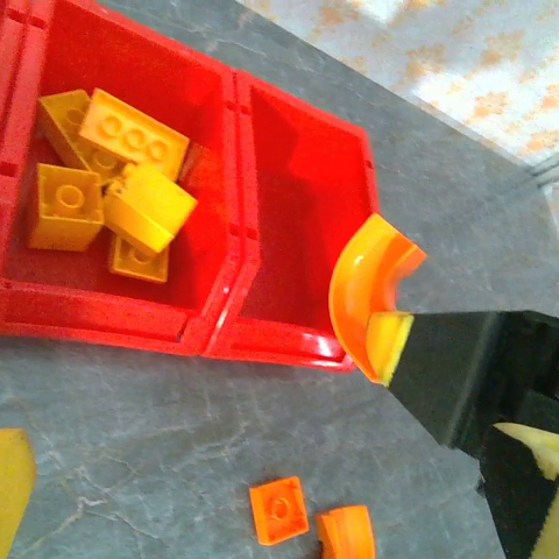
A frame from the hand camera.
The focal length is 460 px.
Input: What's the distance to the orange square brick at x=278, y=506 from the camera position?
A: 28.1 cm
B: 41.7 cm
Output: A
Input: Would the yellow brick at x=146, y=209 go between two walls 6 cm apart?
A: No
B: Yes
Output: B
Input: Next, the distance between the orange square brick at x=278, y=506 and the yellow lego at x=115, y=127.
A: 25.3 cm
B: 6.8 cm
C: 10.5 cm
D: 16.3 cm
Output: A
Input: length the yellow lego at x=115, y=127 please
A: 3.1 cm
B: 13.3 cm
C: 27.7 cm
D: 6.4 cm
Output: D
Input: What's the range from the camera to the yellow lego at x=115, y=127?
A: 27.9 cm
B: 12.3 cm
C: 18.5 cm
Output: A
